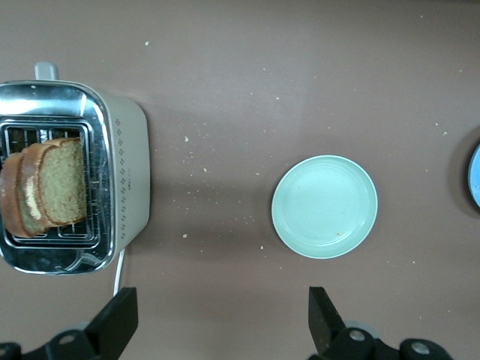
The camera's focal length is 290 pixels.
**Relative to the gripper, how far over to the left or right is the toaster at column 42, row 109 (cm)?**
Roughly 22.8 cm to the left for the toaster at column 42, row 109.

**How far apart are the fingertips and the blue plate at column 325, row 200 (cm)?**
That's about 42.5 cm.

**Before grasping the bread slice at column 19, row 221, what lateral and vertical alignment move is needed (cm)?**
24.1 cm to the left and 0.5 cm up in the tool frame.

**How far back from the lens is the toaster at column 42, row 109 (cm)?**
It's 34.3 cm away.

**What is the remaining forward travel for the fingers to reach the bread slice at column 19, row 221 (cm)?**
16.0 cm or so.

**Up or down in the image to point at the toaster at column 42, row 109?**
Shift up, then it points at the toaster at column 42, row 109.

